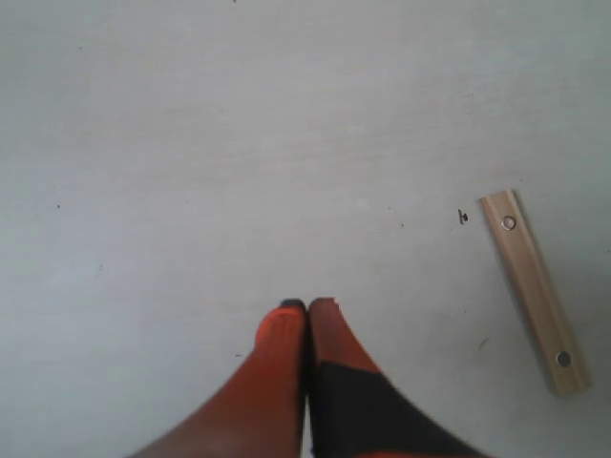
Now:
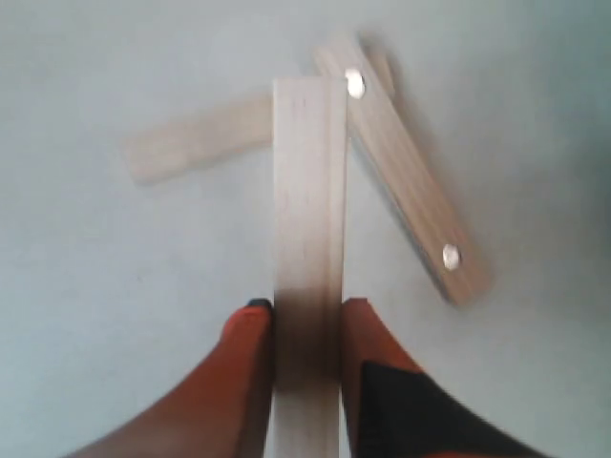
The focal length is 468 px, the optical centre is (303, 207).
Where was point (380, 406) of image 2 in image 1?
on the gripper
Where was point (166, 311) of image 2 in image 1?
out of view
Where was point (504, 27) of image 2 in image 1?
out of view
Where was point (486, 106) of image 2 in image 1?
out of view
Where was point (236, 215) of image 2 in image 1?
out of view
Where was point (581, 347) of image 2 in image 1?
out of view
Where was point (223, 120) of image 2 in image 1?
out of view
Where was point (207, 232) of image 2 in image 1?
out of view
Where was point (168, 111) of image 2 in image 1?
out of view
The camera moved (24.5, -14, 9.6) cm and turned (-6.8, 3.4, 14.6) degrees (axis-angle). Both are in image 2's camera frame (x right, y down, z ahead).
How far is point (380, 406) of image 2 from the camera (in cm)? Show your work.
Match in image 1: it moves with the camera, so can't triangulate
Depth by eye ~ 7.1 cm
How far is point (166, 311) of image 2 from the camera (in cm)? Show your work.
Match in image 1: out of view, so can't triangulate
Depth by eye ~ 17.9 cm
